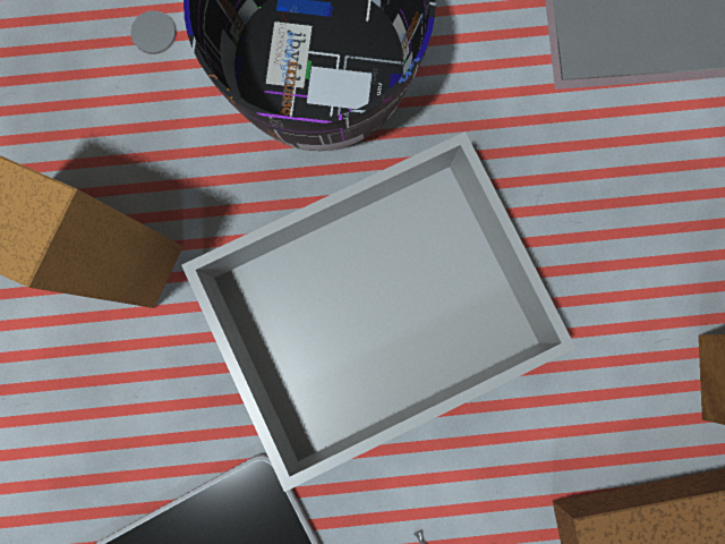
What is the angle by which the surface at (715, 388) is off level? 90 deg
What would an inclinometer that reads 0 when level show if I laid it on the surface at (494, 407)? 0 deg
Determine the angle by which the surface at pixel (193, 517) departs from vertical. 90 deg
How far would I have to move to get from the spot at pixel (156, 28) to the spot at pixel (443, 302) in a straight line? 21.6 cm
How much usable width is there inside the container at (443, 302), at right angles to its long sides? 10.4 cm
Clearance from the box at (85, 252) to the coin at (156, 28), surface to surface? 8.9 cm
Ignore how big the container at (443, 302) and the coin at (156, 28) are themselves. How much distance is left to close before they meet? 12.2 cm
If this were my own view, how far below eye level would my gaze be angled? 84 deg
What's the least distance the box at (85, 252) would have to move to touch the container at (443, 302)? 1.6 cm
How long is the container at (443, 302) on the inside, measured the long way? 13.7 cm
